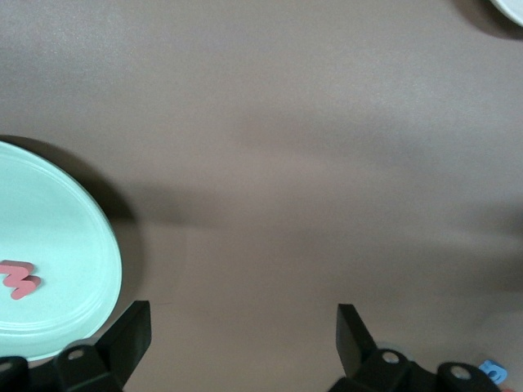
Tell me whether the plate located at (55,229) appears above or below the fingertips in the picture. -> Above
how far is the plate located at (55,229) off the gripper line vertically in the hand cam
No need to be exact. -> Up by 3 centimetres
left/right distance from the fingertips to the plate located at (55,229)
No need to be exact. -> Left by 17 centimetres
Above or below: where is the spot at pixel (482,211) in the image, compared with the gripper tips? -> Above
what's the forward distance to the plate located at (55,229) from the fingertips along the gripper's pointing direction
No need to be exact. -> Around 10 centimetres
